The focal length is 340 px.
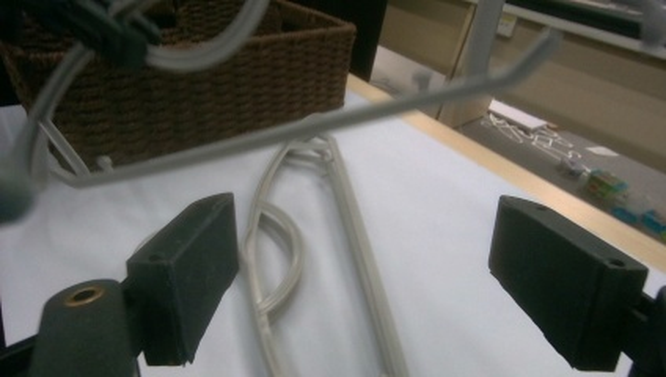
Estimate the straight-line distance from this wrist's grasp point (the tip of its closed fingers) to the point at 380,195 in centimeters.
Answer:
28.0

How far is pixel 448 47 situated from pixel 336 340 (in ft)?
5.963

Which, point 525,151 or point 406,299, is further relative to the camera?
point 525,151

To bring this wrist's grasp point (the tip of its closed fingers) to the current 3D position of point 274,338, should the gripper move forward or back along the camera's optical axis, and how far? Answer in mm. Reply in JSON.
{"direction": "forward", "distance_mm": 131}

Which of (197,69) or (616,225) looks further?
(616,225)

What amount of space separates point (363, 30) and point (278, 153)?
102.1cm

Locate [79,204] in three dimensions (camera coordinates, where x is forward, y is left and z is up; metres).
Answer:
(0.314, 0.235, -0.015)

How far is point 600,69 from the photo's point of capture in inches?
52.93

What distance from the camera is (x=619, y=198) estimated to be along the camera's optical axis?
1695mm

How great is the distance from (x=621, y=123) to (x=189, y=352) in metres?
1.768

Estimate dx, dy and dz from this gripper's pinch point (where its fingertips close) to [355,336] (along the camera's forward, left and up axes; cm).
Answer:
(14.0, -0.8, -10.3)

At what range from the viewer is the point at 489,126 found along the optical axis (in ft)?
7.255

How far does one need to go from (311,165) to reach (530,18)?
150.3 cm

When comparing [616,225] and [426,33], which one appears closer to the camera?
[616,225]

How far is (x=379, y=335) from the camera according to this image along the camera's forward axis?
25.2 cm

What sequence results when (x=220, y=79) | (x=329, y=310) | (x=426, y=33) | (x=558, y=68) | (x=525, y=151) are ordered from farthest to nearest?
(x=525, y=151), (x=426, y=33), (x=558, y=68), (x=220, y=79), (x=329, y=310)

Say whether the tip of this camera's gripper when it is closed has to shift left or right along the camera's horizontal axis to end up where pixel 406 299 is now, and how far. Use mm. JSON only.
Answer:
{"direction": "right", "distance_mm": 52}

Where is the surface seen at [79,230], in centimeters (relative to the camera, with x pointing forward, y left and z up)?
(29.2, 21.8, -3.6)

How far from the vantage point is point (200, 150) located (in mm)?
383

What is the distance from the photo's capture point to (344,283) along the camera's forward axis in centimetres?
28.8

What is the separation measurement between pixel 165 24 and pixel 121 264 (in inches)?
17.17

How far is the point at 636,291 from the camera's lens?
0.215 ft

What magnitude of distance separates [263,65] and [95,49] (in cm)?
22.9

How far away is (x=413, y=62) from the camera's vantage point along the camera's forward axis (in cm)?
193.9

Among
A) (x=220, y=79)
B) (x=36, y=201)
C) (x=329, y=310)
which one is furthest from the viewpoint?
(x=220, y=79)

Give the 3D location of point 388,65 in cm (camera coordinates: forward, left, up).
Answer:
(210.7, -34.7, 76.2)

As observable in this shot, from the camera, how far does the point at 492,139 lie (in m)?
2.069
